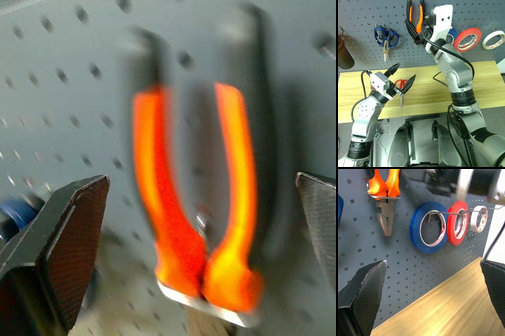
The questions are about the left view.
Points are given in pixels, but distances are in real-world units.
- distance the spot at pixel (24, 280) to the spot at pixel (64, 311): 1.4 cm
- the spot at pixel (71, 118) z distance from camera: 18.1 cm
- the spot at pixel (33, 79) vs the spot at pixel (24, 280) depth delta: 12.4 cm
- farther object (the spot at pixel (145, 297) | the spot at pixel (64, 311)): the spot at pixel (145, 297)
